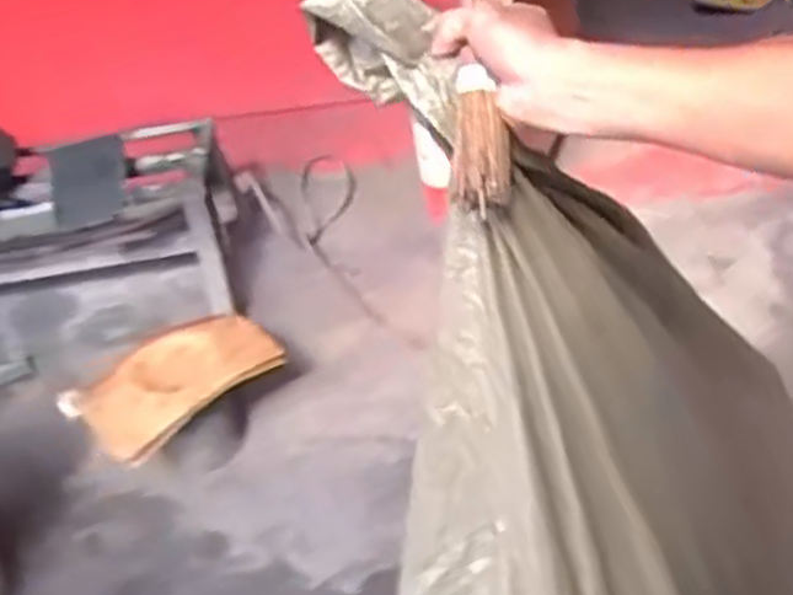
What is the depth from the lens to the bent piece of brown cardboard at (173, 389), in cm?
170.7
